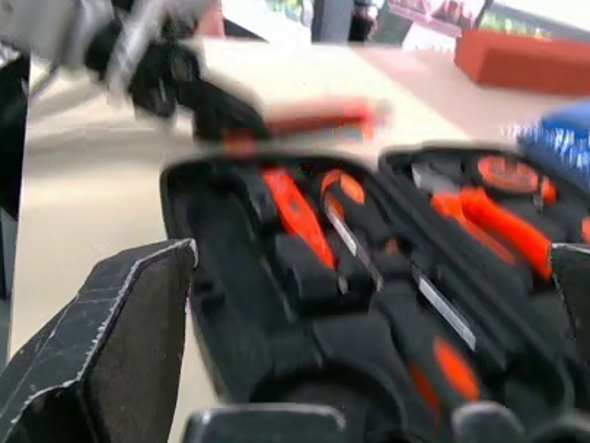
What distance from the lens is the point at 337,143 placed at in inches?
19.96

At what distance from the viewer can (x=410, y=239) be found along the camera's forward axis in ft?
1.079

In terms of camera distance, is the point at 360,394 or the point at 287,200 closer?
the point at 360,394

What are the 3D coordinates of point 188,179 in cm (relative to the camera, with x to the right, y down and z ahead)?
(-6.7, -2.6, 37.1)

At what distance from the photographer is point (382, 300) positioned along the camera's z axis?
0.275 m

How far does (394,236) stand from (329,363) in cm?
11.2

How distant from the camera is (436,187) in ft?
1.305

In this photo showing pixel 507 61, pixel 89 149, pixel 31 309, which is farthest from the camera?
pixel 507 61

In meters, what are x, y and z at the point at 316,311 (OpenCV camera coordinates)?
(0.011, 0.044, 0.281)

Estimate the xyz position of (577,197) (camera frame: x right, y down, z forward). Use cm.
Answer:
(20.0, -1.7, 39.5)

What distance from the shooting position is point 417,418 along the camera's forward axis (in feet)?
0.706

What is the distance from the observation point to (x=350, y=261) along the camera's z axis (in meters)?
0.307

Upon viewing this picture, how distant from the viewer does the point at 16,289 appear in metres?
0.294

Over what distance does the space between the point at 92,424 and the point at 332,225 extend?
0.938 feet

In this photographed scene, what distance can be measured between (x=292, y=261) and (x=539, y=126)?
0.323m

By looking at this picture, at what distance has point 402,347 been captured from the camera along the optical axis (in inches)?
9.92

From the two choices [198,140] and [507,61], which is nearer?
[198,140]

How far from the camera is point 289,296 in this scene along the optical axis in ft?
0.944

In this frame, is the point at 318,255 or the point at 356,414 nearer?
the point at 356,414

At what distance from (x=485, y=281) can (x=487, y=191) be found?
0.416ft

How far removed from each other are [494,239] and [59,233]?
0.840 feet

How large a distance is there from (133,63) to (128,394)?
356 millimetres

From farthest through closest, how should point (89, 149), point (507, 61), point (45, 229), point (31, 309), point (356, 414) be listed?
point (507, 61) → point (89, 149) → point (45, 229) → point (31, 309) → point (356, 414)
